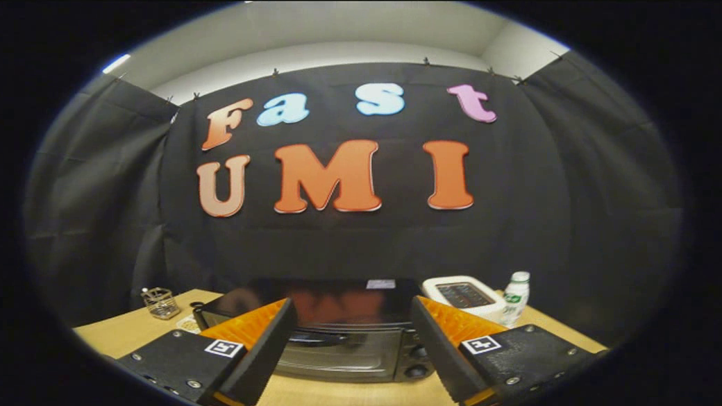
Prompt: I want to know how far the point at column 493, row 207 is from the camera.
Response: about 77.0 centimeters

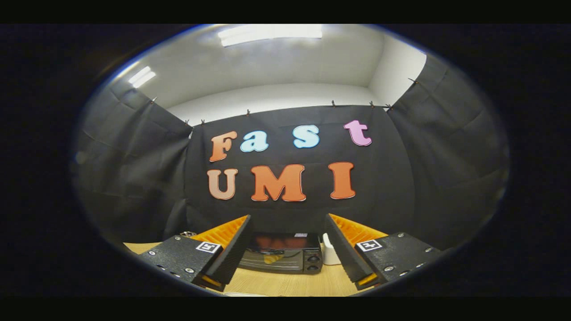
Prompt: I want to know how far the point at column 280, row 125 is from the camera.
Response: about 114.2 centimeters

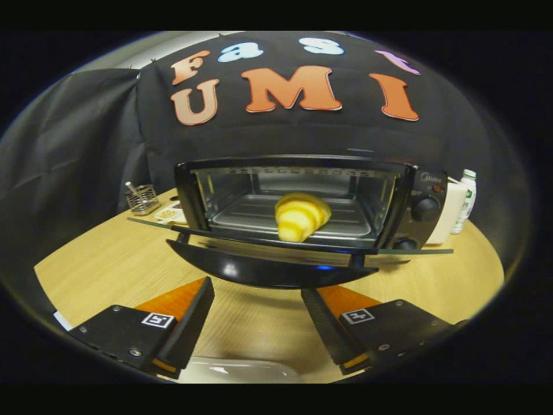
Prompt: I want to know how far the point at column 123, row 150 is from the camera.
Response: about 77.4 centimeters

